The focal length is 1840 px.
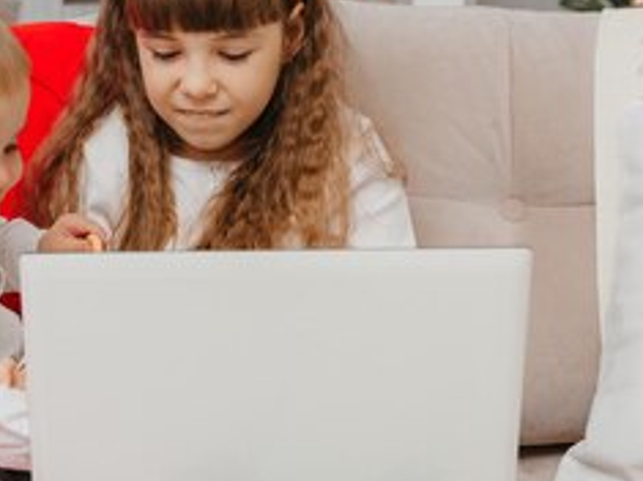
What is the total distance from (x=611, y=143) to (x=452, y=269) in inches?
26.8

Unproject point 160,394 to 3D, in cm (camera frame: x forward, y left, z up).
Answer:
(129, 11, -11)

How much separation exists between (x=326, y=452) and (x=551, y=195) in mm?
707

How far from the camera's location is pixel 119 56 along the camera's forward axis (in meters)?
1.83

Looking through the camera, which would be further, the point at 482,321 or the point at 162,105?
the point at 162,105

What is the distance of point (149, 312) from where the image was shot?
1.27 m

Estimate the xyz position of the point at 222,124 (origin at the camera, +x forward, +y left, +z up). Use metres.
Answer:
(1.76, 0.09, 0.11)

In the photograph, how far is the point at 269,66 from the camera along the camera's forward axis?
174 cm

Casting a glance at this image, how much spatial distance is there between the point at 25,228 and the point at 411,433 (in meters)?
0.59

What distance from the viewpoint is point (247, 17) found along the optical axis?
170cm

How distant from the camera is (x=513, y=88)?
1955 millimetres

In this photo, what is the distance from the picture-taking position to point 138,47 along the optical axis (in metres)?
1.81

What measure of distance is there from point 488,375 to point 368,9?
733 millimetres

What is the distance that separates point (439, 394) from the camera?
4.28 ft

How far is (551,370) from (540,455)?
10 cm

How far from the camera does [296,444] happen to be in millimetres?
1315

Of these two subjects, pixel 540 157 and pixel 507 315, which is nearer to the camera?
pixel 507 315

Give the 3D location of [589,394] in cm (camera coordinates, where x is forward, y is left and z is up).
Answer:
(189, -27, -16)

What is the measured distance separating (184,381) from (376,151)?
23.5 inches

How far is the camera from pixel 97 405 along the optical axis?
130cm
